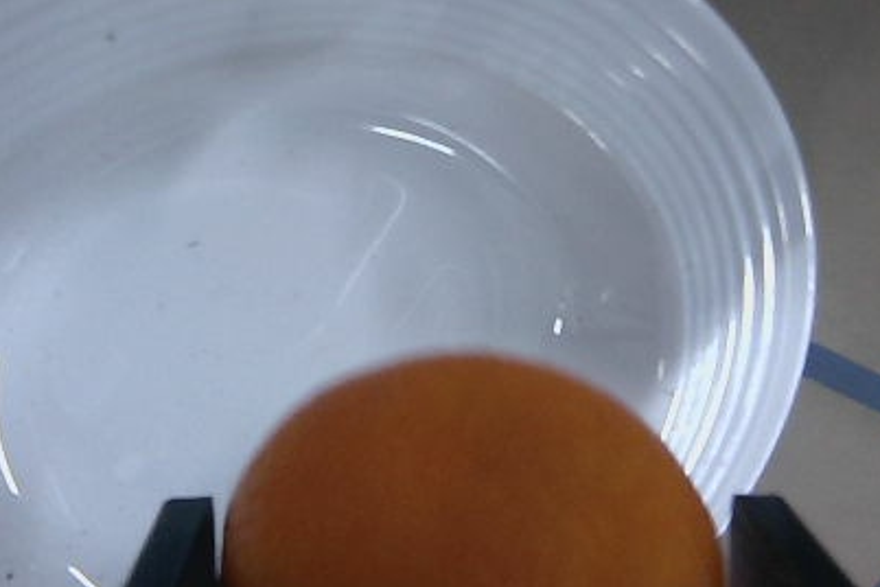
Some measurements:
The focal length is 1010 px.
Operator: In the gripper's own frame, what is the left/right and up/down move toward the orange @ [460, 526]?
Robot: Left: 2 mm, up: 9 mm
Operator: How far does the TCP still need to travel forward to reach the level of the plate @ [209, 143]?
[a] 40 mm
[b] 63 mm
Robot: [a] 40 mm
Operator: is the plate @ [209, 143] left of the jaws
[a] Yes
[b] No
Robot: [a] Yes
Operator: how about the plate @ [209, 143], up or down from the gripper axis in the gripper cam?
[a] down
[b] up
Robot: [b] up
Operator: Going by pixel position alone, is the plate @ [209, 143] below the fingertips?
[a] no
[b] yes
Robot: [a] no
